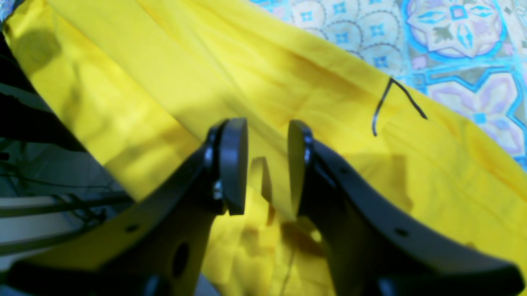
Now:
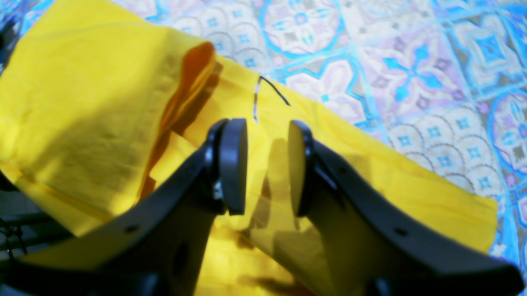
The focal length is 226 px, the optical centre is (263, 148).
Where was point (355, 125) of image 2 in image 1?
[513, 158]
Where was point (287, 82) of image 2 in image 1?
[429, 90]
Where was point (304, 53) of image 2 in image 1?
[459, 56]
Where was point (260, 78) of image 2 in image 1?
[391, 81]
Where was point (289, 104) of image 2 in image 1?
[425, 117]
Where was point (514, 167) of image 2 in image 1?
out of view
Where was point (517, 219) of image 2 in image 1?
out of view
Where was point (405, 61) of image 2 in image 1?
out of view
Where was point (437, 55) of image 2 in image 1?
out of view
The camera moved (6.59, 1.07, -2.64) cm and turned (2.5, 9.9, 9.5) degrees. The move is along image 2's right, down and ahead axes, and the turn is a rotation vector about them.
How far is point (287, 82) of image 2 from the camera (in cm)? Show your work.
Same point in image 1: (429, 90)
Lens distortion: small
With the camera's turn undone = (429, 90) rotated by (-2.5, -9.9, -9.5) degrees = (364, 85)
Shift in x = 364 - 287 = 77 px
Pixels from centre = 364 - 263 = 101 px
Depth = (focal length * move right - pixels from centre * move ahead) / shift = (226 * 6.59 - 101 * (-2.64)) / 77 = (1489.34 - (-266.64)) / 77 = 1755.98 / 77 = 22.8 cm
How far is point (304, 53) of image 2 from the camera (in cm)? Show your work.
Same point in image 1: (459, 56)
Lens distortion: small
With the camera's turn undone = (459, 56) rotated by (-2.5, -9.9, -9.5) degrees = (382, 53)
Shift in x = 382 - 304 = 78 px
Pixels from centre = 382 - 263 = 119 px
Depth = (focal length * move right - pixels from centre * move ahead) / shift = (226 * 6.59 - 119 * (-2.64)) / 78 = (1489.34 - (-314.16)) / 78 = 1803.5 / 78 = 23.1 cm
